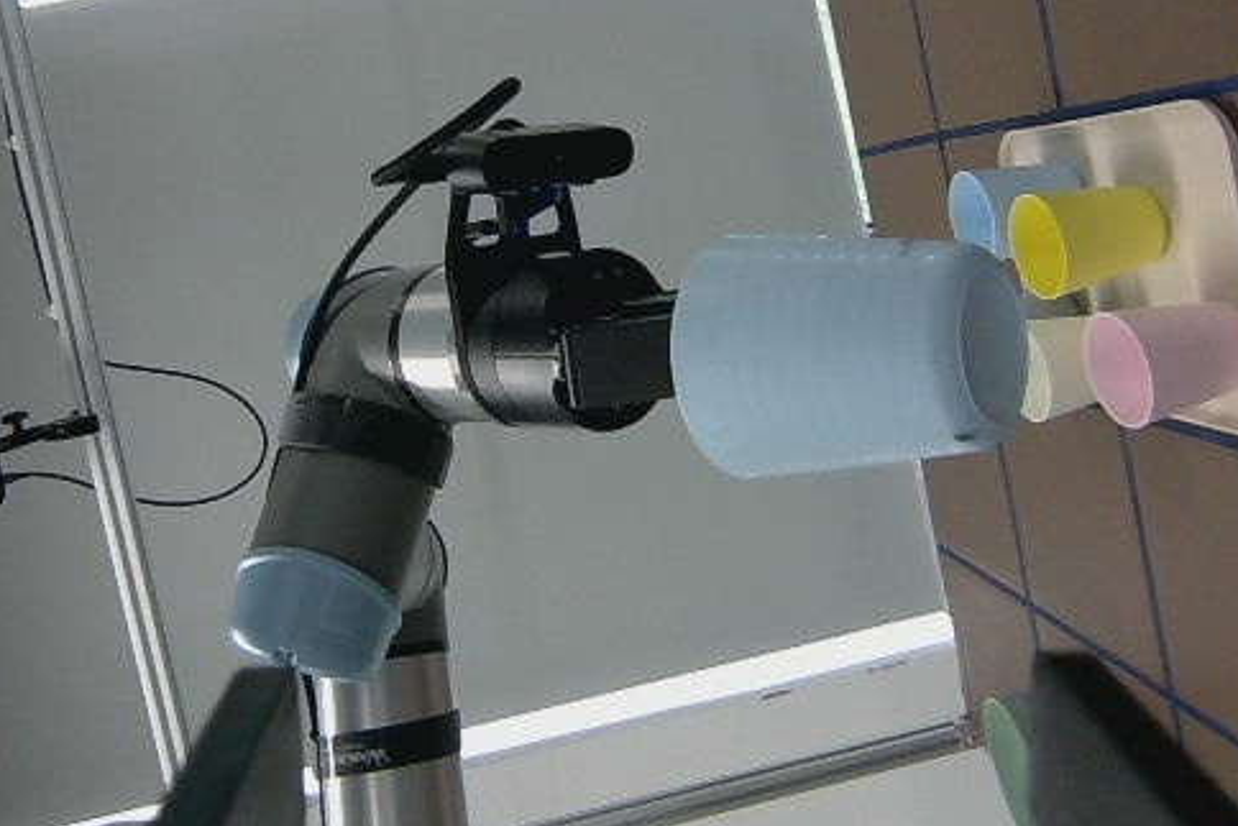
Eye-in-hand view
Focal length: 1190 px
Can I get the width of the IKEA cup at pixel (1073, 239) (centimeters)?
=> About 6.4 centimeters
How far does the camera sit from the IKEA cup at pixel (1073, 239) (centimeters)?
=> About 80.8 centimeters
